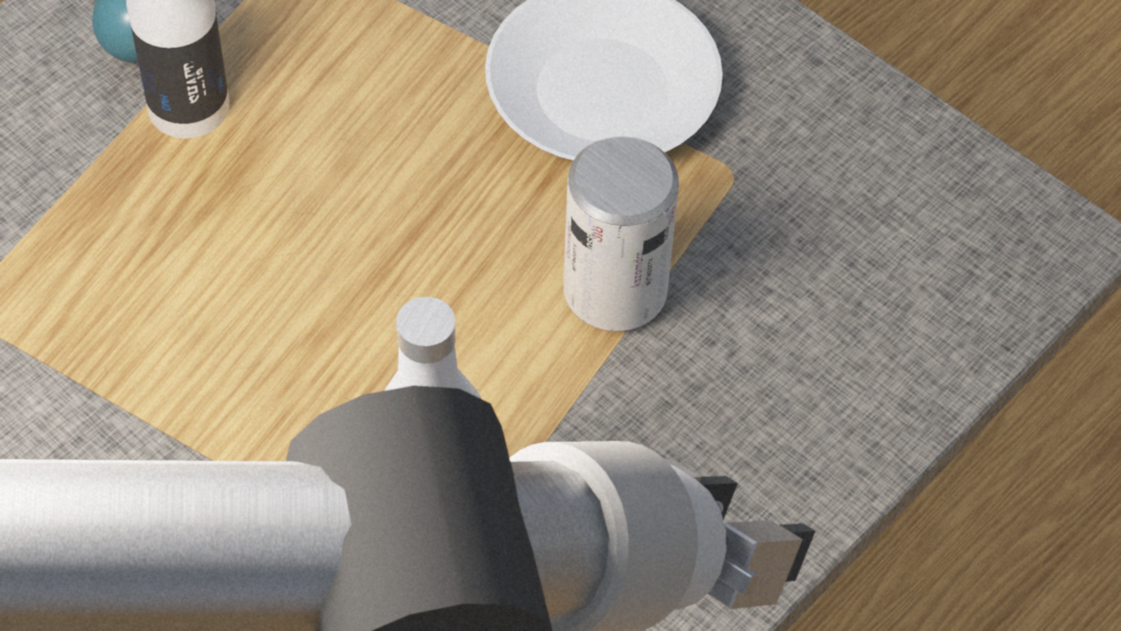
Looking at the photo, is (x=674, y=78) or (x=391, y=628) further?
(x=674, y=78)

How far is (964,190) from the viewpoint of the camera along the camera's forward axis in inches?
60.69

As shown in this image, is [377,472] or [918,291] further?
[918,291]

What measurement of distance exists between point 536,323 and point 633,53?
22.8 centimetres

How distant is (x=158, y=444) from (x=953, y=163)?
0.551 m

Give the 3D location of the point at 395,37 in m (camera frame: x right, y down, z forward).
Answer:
(-0.112, -0.190, 1.602)

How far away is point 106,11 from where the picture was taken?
1.545 meters

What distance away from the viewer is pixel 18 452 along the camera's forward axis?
4.647ft

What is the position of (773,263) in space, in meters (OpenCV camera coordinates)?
(0.137, -0.033, 1.505)

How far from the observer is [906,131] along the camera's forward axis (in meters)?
1.567

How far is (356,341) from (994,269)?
0.411 m

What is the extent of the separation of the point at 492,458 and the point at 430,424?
26 millimetres

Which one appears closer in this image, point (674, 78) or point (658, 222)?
point (658, 222)

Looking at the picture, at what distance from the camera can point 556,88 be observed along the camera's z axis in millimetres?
1575

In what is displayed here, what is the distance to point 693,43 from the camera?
5.183ft

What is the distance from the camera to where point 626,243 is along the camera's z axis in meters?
1.389

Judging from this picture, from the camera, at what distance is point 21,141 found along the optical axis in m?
1.547

